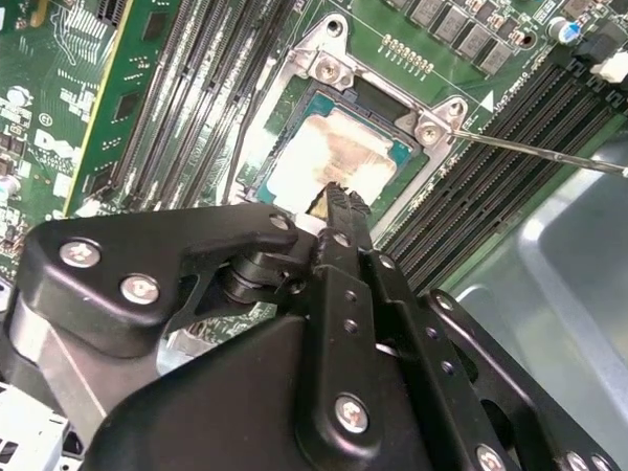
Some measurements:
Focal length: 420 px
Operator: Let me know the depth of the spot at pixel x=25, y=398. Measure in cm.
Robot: 23.6
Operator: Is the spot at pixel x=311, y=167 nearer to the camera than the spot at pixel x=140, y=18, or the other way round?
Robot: spot at pixel x=140, y=18
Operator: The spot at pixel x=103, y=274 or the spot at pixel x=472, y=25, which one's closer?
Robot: spot at pixel x=103, y=274
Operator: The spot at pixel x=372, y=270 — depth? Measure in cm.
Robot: 12.1
